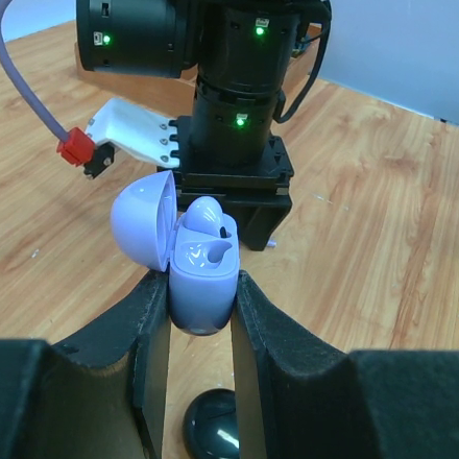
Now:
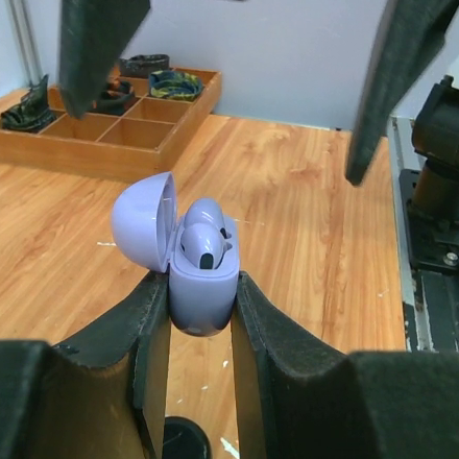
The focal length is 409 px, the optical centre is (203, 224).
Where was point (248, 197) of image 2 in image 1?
[336, 176]
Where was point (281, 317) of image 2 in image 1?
on the gripper
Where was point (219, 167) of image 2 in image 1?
[309, 136]
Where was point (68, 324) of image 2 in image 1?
[135, 267]
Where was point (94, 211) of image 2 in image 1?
hidden
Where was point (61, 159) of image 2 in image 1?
[149, 91]
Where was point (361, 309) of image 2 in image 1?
[438, 326]
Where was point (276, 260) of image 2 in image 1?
[356, 251]
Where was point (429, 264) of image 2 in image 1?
out of view
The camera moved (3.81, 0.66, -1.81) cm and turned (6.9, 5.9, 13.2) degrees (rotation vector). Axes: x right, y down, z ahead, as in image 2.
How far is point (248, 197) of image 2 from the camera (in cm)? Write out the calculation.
Match in image 1: (336, 176)
Lens distortion: small
With the camera's turn undone = (336, 176) rotated by (-6.9, -5.9, -13.2) degrees = (282, 202)
Parallax in x = 282 − 248 = 34 px
Pixels from centre = 282 − 203 = 79 px
Depth = (focal length × move right − pixels from centre × move ahead) / parallax = (409 × 3.81 − 79 × (-1.81)) / 34 = (1558.29 − (-142.99)) / 34 = 1701.28 / 34 = 50.0 cm
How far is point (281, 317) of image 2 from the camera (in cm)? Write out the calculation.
Match in image 1: it moves with the camera, so can't triangulate
Estimated depth ≈ 9.6 cm
